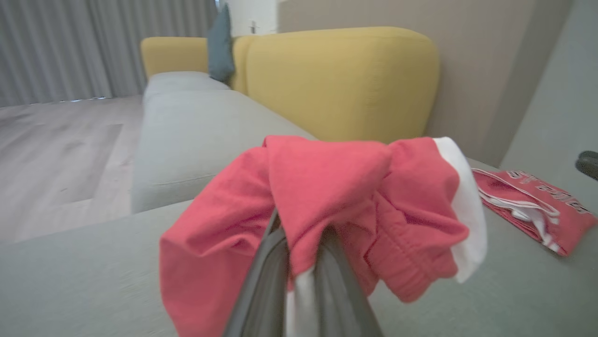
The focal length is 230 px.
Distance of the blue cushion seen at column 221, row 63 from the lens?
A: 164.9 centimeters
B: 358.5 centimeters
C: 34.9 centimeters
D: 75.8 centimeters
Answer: A: 164.9 centimeters
